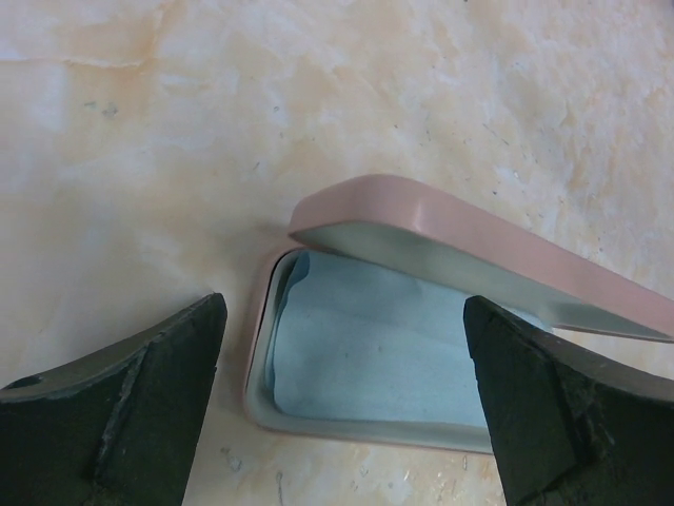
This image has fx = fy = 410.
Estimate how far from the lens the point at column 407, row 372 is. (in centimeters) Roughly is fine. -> about 19 cm
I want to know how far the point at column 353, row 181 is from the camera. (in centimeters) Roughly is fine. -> about 11 cm
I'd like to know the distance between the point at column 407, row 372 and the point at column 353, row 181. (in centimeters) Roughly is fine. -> about 12 cm
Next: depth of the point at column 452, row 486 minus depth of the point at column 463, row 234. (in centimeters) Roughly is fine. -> about 9 cm
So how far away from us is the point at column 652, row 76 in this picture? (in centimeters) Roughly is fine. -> about 38 cm
